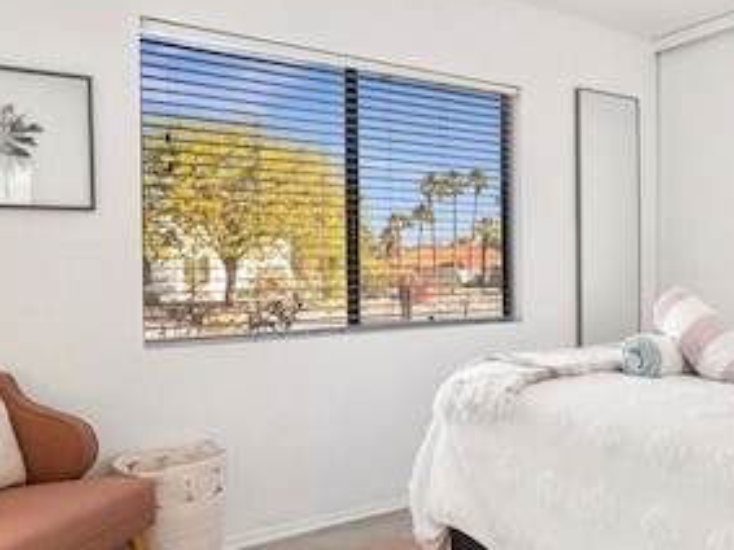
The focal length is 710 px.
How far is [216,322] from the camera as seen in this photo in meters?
3.15

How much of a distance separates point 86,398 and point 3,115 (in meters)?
1.04

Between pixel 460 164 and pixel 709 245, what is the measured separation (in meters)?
1.58

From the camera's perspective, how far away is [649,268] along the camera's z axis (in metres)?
4.30

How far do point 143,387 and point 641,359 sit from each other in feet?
6.18

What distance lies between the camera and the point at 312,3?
10.6 feet

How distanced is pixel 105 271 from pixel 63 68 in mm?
749

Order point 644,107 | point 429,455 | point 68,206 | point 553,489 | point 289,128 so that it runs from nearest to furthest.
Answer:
point 553,489
point 429,455
point 68,206
point 289,128
point 644,107

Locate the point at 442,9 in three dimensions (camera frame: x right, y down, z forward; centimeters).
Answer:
(39, -133, 355)

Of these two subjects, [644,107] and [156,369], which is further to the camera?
[644,107]

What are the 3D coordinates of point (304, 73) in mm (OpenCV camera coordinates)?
(-260, -916, 3325)

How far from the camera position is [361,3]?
11.0ft

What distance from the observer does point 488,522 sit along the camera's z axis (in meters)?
2.03

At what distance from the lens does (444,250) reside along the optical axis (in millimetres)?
3703

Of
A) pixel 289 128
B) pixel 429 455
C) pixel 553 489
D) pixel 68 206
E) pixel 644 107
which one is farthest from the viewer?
pixel 644 107

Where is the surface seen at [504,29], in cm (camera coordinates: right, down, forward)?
(75, -131, 374)

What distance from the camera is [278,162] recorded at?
3.27m

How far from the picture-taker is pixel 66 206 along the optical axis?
109 inches

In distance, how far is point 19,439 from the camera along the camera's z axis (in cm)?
253

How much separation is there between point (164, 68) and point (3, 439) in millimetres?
1517

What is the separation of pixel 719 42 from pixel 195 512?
12.0 ft

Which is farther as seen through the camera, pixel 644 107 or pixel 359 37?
pixel 644 107

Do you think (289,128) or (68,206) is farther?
(289,128)
